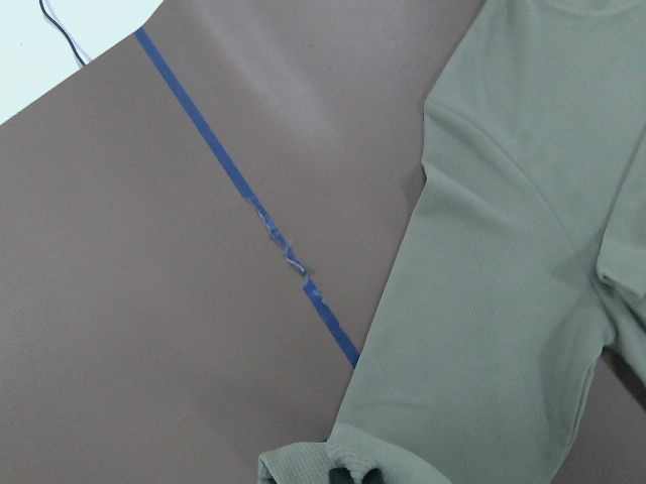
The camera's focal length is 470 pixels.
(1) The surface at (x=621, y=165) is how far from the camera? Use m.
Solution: I'd say 0.375 m.
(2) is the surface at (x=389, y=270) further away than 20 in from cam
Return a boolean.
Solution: false
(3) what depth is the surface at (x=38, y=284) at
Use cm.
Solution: The camera is 41.3 cm from the surface at (x=38, y=284).
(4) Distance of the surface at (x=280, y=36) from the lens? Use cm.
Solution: The depth is 42.5 cm.
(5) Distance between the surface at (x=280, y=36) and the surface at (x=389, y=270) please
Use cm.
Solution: Looks like 23.3 cm.
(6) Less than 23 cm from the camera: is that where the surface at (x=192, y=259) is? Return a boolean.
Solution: false
